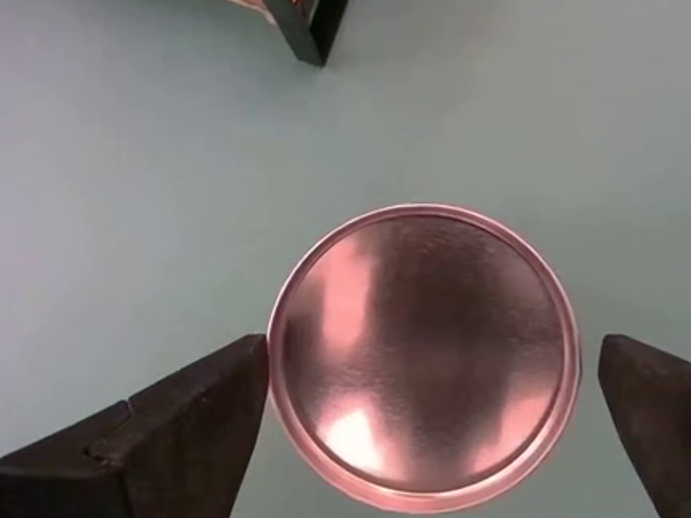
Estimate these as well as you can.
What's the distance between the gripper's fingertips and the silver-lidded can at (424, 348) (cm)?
0.7
